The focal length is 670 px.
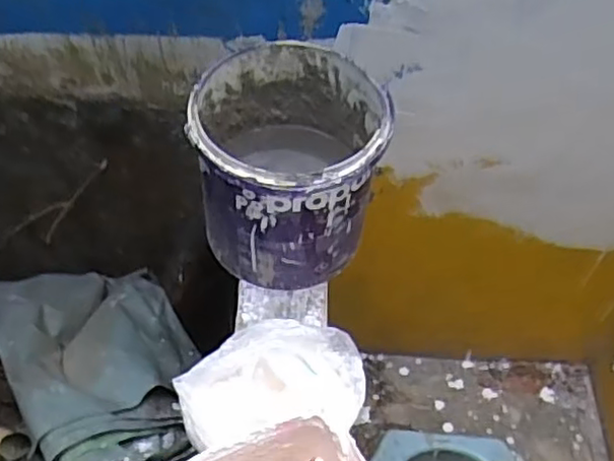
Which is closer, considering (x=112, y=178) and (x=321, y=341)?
(x=321, y=341)

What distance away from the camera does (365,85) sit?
66.6 cm

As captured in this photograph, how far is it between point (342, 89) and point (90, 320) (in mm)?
574

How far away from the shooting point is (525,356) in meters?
1.471

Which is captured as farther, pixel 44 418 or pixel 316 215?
pixel 44 418

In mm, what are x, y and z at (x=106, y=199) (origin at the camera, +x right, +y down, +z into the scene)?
(-334, -52, 1095)

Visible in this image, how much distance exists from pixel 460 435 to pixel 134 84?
94.0 cm

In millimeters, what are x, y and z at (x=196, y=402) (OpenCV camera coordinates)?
(-101, 157, 606)

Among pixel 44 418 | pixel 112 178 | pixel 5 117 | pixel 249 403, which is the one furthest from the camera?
pixel 112 178

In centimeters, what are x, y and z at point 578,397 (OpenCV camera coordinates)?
(57.8, 35.5, 145.7)

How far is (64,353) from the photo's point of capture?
0.961 metres

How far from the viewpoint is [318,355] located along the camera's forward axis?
2.046ft

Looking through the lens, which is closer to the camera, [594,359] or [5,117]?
[5,117]

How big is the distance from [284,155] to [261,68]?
0.121 meters

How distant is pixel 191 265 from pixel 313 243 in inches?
18.67

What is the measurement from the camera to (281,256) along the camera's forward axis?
2.194 ft

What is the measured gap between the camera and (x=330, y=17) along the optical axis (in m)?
0.786

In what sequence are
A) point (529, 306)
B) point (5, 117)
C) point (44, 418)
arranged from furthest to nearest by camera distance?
point (529, 306), point (5, 117), point (44, 418)

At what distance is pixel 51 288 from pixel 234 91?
553mm

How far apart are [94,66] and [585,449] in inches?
47.01

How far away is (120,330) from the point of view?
99.0cm

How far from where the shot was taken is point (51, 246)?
119.2 centimetres

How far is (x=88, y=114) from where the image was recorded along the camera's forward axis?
923 mm
